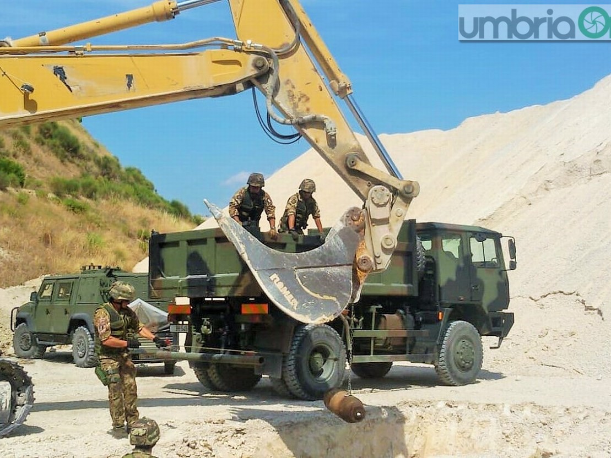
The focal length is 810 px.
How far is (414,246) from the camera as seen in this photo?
39.2 feet

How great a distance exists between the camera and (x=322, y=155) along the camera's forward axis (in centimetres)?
924

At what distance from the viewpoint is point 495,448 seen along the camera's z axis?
32.6 feet

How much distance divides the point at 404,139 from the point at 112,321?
4156 centimetres

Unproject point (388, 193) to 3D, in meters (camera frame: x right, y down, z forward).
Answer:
(0.89, -0.38, 8.74)

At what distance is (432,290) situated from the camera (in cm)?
1276

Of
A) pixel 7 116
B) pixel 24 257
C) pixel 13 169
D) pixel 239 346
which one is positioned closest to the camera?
pixel 7 116

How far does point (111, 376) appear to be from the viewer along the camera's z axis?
316 inches

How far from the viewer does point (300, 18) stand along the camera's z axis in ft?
30.3

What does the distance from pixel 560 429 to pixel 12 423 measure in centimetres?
645

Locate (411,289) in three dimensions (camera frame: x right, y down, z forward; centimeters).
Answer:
(159, 90, 1209)

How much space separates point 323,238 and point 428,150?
3498 cm

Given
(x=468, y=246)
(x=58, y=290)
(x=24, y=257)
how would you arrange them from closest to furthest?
1. (x=468, y=246)
2. (x=58, y=290)
3. (x=24, y=257)

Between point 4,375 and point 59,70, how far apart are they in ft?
10.6

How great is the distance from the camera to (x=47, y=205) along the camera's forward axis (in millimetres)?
33326

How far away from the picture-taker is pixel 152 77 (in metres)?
8.86

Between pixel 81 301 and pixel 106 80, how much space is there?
7.79 m

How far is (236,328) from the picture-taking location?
11030 millimetres

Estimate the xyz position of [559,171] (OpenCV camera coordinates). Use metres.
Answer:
(7.93, -1.80, 25.28)

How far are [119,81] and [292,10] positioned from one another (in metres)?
2.11

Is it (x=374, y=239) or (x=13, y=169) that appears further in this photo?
(x=13, y=169)

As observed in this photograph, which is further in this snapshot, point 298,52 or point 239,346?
point 239,346
